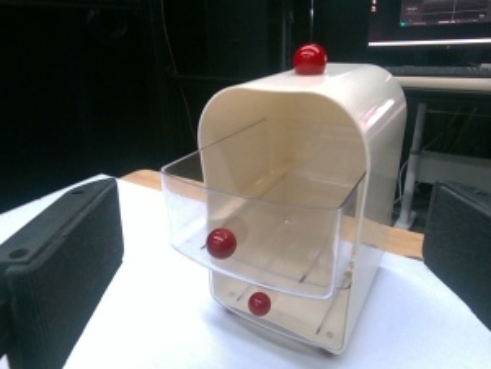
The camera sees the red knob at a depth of 19.6 cm.
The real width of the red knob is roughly 1.6 cm.
